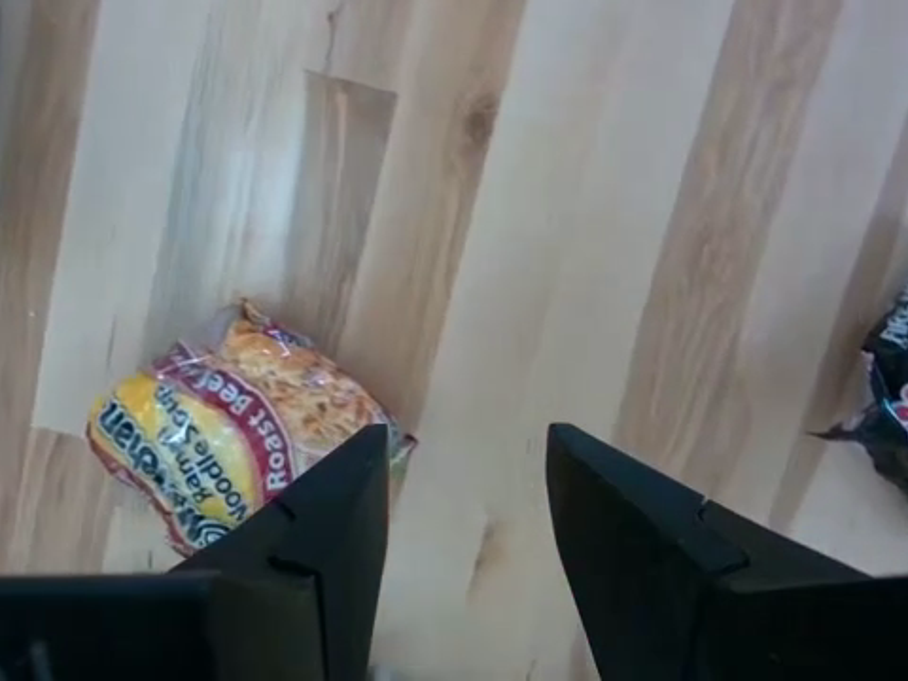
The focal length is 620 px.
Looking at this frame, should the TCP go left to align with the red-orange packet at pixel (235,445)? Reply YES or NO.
YES.
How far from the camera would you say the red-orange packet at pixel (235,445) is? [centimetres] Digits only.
24.0
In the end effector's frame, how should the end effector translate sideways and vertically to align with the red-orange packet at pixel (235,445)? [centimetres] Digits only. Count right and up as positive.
[-7.9, -6.3]
